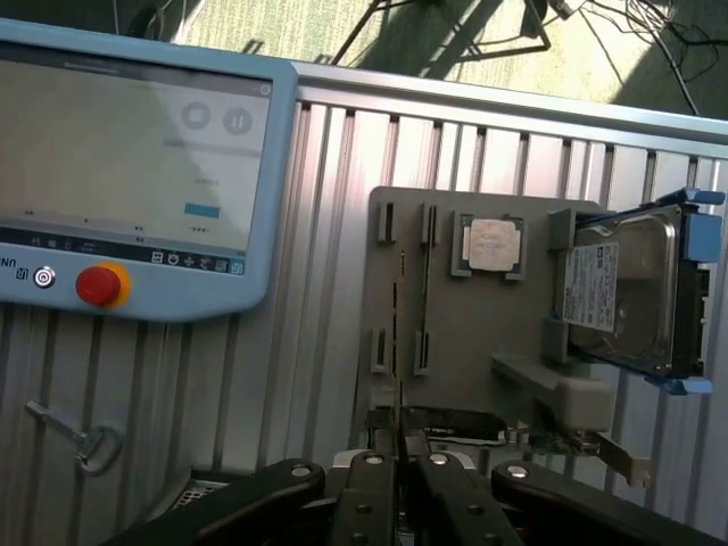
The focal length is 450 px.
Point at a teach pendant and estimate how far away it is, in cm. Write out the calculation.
Location: (124, 171)
Edge pixels: (111, 313), (150, 41)
Apparent span = √((150 − 111)² + (313 − 41)²) = 275 px
True span ≈ 22.3 cm
Depth = focal length × true span ÷ apparent span = 450 × 22.3 ÷ 275 = 36.5 cm
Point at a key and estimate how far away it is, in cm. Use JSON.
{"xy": [81, 438], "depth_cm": 38.8}
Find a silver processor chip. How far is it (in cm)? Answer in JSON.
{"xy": [491, 246], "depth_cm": 38.4}
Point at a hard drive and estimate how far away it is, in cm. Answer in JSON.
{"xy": [627, 289], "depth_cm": 29.1}
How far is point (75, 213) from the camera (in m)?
0.361
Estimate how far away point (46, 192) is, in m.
0.361
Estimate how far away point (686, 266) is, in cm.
25.2
